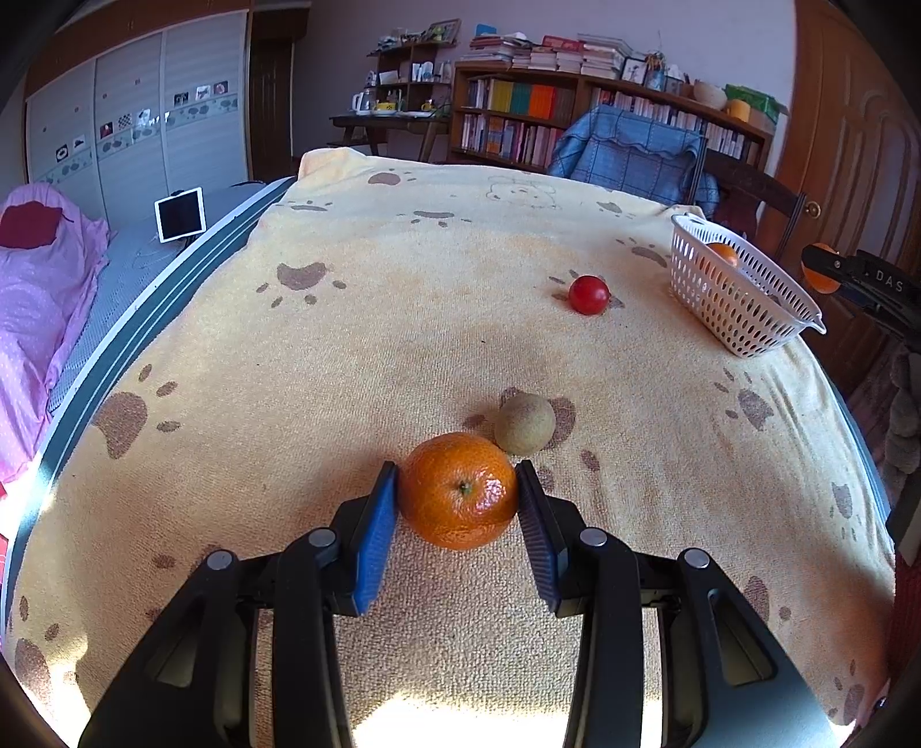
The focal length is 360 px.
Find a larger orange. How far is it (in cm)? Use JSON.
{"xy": [455, 484], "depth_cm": 10.2}
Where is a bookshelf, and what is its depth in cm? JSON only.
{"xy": [580, 87], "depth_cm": 105.0}
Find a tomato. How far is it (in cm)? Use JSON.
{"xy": [590, 294], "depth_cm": 23.7}
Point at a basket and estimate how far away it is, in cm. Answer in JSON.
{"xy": [753, 305], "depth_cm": 19.7}
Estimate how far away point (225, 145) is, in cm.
221.7
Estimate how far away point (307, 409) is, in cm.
16.6
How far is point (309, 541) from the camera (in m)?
0.07
